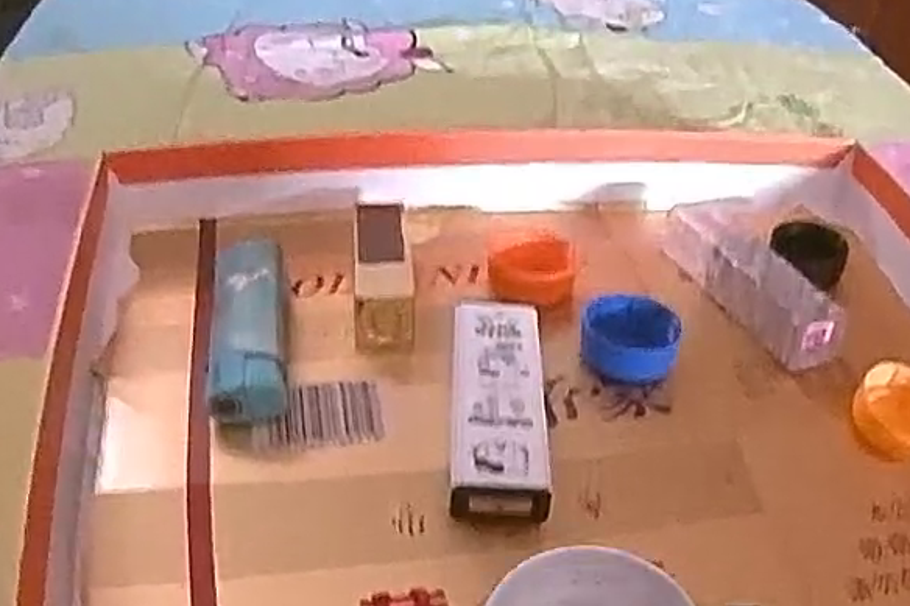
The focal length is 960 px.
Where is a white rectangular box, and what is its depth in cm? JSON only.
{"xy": [499, 407], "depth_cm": 25.0}
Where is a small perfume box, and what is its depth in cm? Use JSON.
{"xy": [385, 273], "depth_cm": 28.2}
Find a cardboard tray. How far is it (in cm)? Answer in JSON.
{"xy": [52, 454], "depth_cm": 20.5}
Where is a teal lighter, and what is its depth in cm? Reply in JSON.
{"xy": [250, 323], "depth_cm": 26.1}
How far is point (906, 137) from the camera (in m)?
0.493
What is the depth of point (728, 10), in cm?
61.2
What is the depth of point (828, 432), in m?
0.287
